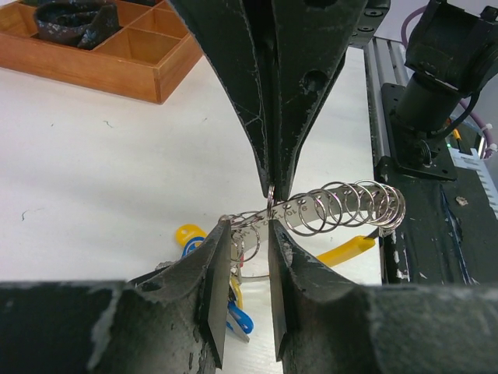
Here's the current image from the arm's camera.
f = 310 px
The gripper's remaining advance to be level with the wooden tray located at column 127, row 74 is 25.3 cm.
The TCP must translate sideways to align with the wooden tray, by 14.7 cm left.
